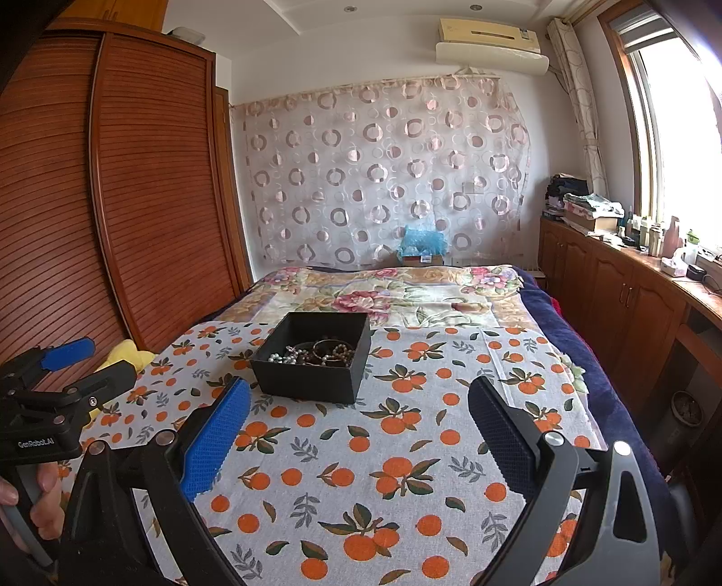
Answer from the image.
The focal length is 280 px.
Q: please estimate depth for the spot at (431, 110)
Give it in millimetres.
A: The spot at (431, 110) sits about 1623 millimetres away.
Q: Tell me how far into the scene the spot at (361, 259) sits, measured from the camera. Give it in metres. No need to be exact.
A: Close to 2.23 metres.
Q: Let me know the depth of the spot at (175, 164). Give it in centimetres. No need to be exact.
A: About 89 centimetres from the camera.
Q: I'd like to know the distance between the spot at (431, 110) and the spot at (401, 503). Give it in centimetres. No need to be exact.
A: Best guess: 220 centimetres.
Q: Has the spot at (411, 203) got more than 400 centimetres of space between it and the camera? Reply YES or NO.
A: NO
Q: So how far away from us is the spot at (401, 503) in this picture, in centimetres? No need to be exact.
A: About 19 centimetres.
